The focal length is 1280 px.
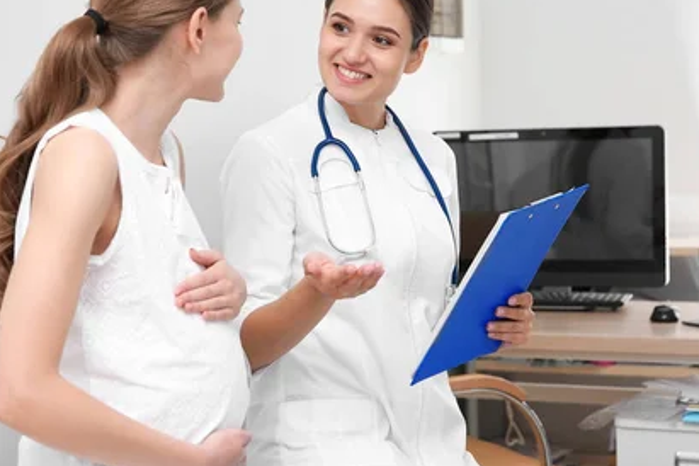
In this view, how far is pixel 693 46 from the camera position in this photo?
4.52 meters

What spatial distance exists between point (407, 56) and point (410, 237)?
330 mm

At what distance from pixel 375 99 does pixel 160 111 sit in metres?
0.67

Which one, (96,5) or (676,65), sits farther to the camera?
(676,65)

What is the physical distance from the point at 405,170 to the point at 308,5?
1.06 metres

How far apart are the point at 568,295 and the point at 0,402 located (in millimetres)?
2232

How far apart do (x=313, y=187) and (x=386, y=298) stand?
0.68 feet

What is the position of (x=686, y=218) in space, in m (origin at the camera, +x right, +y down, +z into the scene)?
(1.18, -0.05, 4.54)

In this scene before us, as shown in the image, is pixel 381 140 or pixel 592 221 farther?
pixel 592 221

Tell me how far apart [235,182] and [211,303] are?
0.59m

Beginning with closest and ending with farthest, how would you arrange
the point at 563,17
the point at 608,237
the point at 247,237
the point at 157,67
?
the point at 157,67 < the point at 247,237 < the point at 608,237 < the point at 563,17

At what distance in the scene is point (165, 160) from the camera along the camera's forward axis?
1570mm

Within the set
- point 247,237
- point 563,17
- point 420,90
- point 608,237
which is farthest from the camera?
point 563,17

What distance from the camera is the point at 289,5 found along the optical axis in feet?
9.75

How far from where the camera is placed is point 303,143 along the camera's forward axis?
2034 millimetres

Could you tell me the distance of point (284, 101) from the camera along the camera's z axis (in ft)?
9.73

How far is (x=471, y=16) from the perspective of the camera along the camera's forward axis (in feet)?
14.7

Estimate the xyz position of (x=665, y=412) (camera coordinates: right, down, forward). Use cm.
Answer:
(69, 39, 285)

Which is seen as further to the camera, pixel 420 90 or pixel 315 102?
pixel 420 90

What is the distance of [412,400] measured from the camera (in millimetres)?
2005

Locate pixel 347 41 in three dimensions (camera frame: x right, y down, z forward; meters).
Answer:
(0.00, -0.31, 2.08)

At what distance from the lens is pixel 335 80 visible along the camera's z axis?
2084mm

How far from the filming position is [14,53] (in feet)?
6.71
